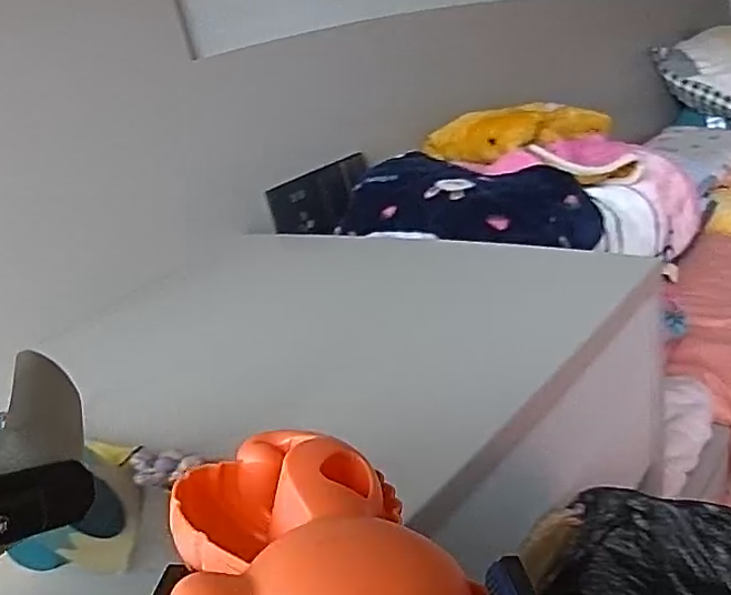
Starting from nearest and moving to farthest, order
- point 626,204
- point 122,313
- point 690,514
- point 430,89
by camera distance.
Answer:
point 690,514
point 122,313
point 626,204
point 430,89

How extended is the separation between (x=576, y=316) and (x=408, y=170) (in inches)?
17.64

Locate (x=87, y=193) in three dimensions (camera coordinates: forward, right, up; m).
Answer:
(0.658, -0.283, 0.114)

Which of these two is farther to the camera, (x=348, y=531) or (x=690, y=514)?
(x=690, y=514)

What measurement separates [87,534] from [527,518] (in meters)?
0.234

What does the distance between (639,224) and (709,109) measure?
105.5 cm

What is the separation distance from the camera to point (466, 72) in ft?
3.599

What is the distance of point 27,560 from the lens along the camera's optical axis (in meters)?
0.287

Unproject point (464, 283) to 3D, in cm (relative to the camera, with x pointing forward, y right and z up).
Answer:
(50.3, 7.3, 1.1)

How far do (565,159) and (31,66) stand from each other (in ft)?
2.278

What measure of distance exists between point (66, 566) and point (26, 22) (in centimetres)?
54.2

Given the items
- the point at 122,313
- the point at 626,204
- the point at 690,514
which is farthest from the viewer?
the point at 626,204

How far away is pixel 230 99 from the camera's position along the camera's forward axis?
0.775 m

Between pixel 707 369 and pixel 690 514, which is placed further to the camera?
pixel 707 369

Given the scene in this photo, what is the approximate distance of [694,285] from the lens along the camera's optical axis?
39.66 inches

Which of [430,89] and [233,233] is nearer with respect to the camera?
[233,233]

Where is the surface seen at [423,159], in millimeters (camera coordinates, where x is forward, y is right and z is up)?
(867, 74, 179)

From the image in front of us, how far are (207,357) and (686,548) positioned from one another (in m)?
0.348

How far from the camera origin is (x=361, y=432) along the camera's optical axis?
35.0 cm

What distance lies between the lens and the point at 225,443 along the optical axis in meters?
0.369

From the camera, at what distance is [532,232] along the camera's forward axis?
68.3cm

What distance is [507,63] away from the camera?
1181 mm

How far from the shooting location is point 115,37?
2.172 feet
